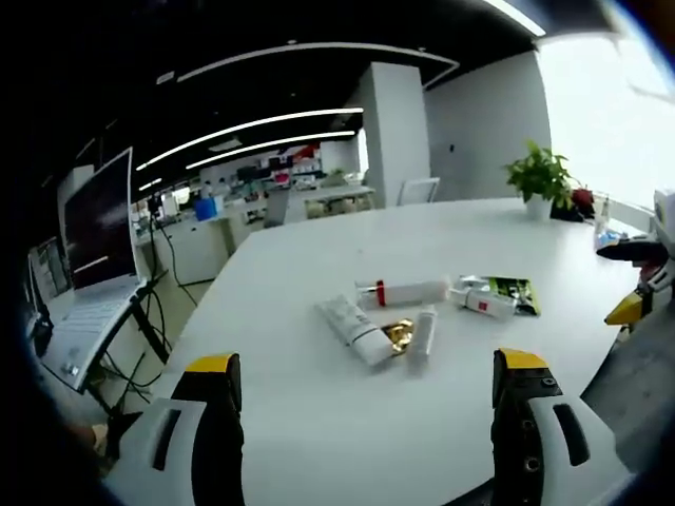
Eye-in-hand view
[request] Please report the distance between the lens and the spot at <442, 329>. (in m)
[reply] Around 0.303 meters
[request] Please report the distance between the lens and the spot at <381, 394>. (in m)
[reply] Around 0.216 meters
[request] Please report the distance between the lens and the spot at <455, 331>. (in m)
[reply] Around 0.294 meters
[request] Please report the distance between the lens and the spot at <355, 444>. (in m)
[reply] Around 0.161 meters
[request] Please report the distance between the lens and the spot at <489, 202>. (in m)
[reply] Around 1.185 meters
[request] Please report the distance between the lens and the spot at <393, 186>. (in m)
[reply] Around 2.712 meters
